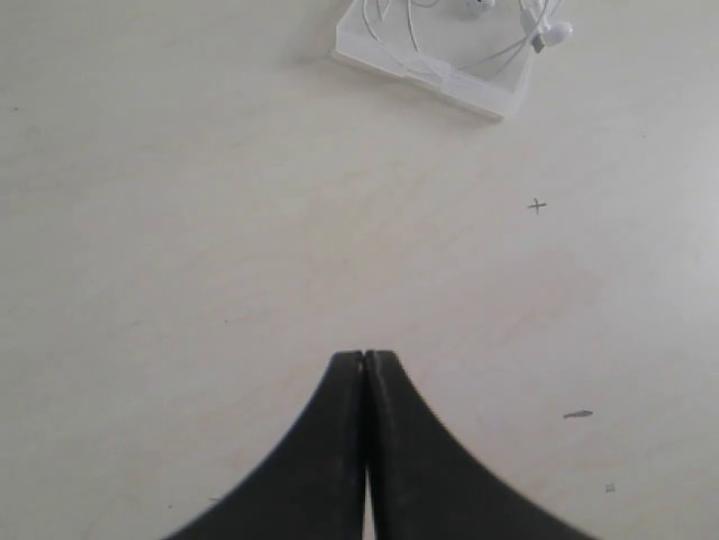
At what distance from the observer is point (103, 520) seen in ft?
0.73

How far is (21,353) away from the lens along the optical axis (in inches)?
9.60

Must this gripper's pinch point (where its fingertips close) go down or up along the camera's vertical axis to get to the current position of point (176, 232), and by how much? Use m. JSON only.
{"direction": "up", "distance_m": 0.038}

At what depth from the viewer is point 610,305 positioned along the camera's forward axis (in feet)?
0.91

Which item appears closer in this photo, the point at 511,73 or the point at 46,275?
the point at 46,275

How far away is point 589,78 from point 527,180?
85mm

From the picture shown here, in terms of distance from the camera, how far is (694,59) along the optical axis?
34.7 centimetres

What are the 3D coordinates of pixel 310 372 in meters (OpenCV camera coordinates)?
(-0.021, 0.058, 0.252)

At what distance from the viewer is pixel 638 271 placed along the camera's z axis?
0.940 feet

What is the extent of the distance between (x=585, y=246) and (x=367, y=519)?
0.560 ft

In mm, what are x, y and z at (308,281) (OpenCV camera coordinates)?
(-24, 18, 268)

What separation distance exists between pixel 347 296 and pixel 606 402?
0.425ft

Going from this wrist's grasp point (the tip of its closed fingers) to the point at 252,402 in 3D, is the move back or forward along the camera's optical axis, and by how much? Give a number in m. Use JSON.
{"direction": "forward", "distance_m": 0.125}

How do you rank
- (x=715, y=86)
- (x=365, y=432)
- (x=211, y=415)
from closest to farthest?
1. (x=365, y=432)
2. (x=211, y=415)
3. (x=715, y=86)

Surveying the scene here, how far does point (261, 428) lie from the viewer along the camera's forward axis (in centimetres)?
24.1

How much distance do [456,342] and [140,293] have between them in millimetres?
150

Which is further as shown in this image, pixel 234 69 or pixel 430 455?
pixel 234 69

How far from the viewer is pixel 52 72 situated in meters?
0.30

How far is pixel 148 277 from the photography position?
10.32 inches

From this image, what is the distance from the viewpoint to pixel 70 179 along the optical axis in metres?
0.28

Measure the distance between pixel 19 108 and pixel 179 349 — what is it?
0.16 m

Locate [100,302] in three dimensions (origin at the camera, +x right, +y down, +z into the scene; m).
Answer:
(-0.118, 0.026, 0.256)

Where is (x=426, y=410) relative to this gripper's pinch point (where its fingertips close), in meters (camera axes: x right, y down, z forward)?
(0.010, -0.005, -0.029)

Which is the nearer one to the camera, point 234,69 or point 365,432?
point 365,432

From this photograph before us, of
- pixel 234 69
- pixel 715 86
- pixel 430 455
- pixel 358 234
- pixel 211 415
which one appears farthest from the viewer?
pixel 715 86

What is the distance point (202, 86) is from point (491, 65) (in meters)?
0.17

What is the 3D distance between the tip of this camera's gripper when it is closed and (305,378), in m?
0.14
